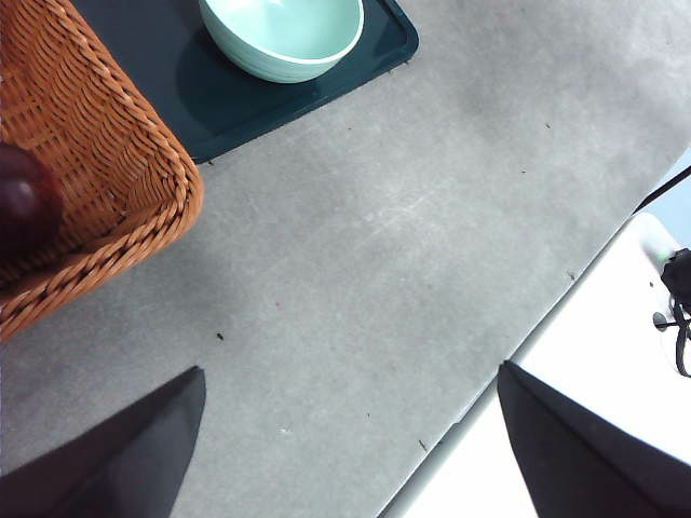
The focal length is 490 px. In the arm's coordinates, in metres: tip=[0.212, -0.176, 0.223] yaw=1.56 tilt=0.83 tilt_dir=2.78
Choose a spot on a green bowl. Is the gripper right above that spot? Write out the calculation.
Green bowl: pixel (282, 40)
Going straight down, the gripper lands at: (239, 434)
Gap right in the picture ≈ 0.005 m
Gap up in the picture ≈ 0.298 m
Picture right, in the arm's axes = (cos(yaw), sin(yaw)) = (cos(1.56), sin(1.56)) = (0.011, 1.000)
Picture up, in the arm's axes = (-sin(yaw), cos(yaw)) = (-1.000, 0.011)
Move = gap right · picture right + gap up · picture up = 0.005 · (0.011, 1.000) + 0.298 · (-1.000, 0.011) = (-0.298, 0.008) m
New position = tip + move = (0.212, -0.176) + (-0.298, 0.008) = (-0.086, -0.168) m
Length of the move = √((-0.298)² + 0.008²) = 0.298 m
Lined up (within 0.02 m)? 0.298 ≥ 0.02, so no
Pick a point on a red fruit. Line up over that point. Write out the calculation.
Red fruit: pixel (29, 189)
Going straight down, the gripper lands at: (239, 434)
Gap right in the picture ≈ -0.121 m
Gap up in the picture ≈ 0.108 m
Picture right, in the arm's axes = (cos(yaw), sin(yaw)) = (cos(1.56), sin(1.56)) = (0.011, 1.000)
Picture up, in the arm's axes = (-sin(yaw), cos(yaw)) = (-1.000, 0.011)
Move = gap right · picture right + gap up · picture up = -0.121 · (0.011, 1.000) + 0.108 · (-1.000, 0.011) = (-0.109, -0.120) m
New position = tip + move = (0.212, -0.176) + (-0.109, -0.120) = (0.103, -0.296) m
Length of the move = √((-0.109)² + (-0.120)²) = 0.162 m
Lined up before the move (within 0.02 m)? 0.162 ≥ 0.02, so no
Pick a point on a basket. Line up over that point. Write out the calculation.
Basket: pixel (72, 108)
Going straight down, the gripper lands at: (239, 434)
Gap right in the picture ≈ -0.119 m
Gap up in the picture ≈ 0.177 m
Picture right, in the arm's axes = (cos(yaw), sin(yaw)) = (cos(1.56), sin(1.56)) = (0.011, 1.000)
Picture up, in the arm's axes = (-sin(yaw), cos(yaw)) = (-1.000, 0.011)
Move = gap right · picture right + gap up · picture up = -0.119 · (0.011, 1.000) + 0.177 · (-1.000, 0.011) = (-0.178, -0.117) m
New position = tip + move = (0.212, -0.176) + (-0.178, -0.117) = (0.034, -0.293) m
Length of the move = √((-0.178)² + (-0.117)²) = 0.213 m
Lined up before the move (within 0.02 m)? 0.213 ≥ 0.02, so no
